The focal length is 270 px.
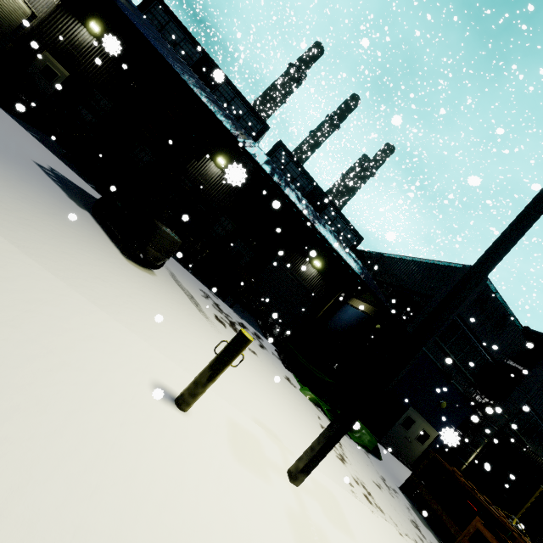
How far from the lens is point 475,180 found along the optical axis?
409 cm

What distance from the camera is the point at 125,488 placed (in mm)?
1975

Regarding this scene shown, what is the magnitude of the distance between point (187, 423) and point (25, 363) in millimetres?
1693

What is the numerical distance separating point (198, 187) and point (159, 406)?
1619 centimetres

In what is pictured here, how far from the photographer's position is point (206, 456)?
2.92m

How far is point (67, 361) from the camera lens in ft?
8.23

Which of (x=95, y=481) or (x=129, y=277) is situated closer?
(x=95, y=481)

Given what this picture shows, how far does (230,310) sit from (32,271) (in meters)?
9.29

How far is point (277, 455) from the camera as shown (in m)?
4.15

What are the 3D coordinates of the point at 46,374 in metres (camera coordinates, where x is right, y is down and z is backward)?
(-1.84, 0.84, -2.21)

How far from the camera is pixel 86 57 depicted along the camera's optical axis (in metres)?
14.9

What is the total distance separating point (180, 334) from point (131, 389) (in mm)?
2662

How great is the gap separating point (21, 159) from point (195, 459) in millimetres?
8261

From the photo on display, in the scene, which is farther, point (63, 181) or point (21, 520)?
point (63, 181)

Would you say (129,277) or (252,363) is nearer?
(129,277)

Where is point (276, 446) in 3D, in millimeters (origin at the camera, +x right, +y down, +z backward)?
(74, 2796, -4332)

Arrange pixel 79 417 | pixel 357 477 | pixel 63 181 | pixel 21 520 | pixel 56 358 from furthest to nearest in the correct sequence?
pixel 63 181 → pixel 357 477 → pixel 56 358 → pixel 79 417 → pixel 21 520

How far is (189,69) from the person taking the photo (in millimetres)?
15180

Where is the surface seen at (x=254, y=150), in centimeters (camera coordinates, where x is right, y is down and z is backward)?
(-87, -633, -1422)

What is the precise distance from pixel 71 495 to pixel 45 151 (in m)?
11.7

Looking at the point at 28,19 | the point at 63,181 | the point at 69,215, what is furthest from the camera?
the point at 28,19

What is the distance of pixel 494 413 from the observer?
590 inches

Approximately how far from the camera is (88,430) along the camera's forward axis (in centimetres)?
211
